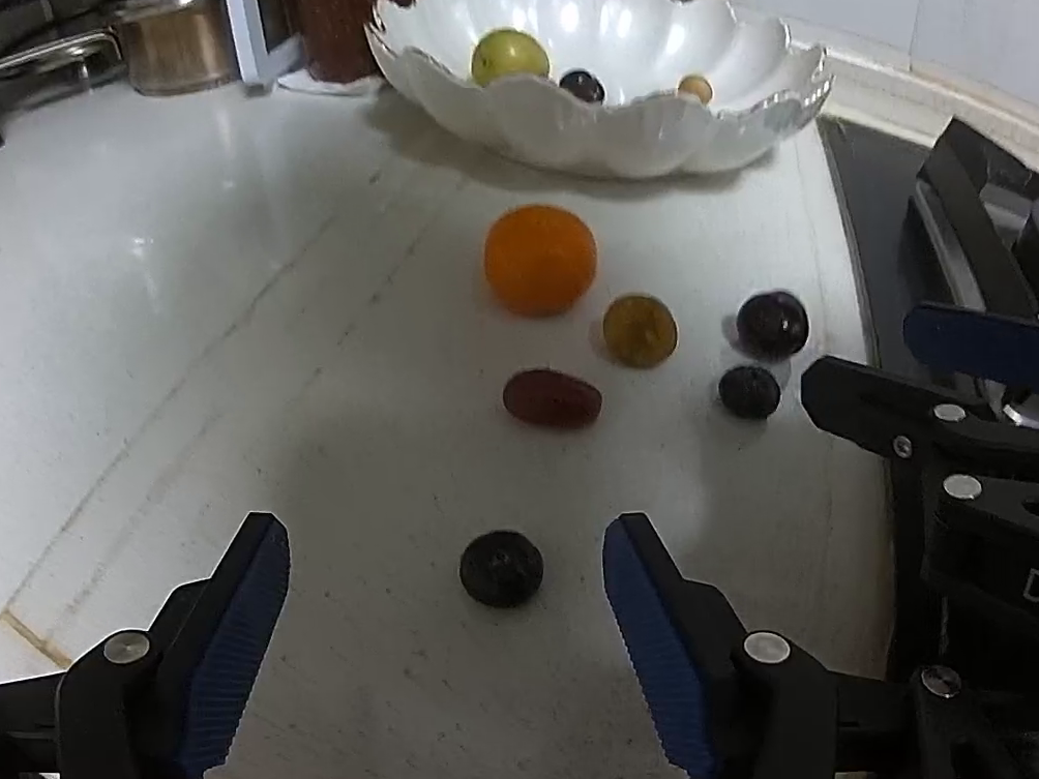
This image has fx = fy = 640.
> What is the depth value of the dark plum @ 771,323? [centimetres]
21.7 cm
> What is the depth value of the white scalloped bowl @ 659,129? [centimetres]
25.9 cm
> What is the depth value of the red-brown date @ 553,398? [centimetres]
20.3 cm
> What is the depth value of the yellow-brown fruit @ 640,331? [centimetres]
21.6 cm
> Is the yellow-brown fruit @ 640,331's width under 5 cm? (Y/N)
Y
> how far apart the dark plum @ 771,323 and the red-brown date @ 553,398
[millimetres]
93 mm
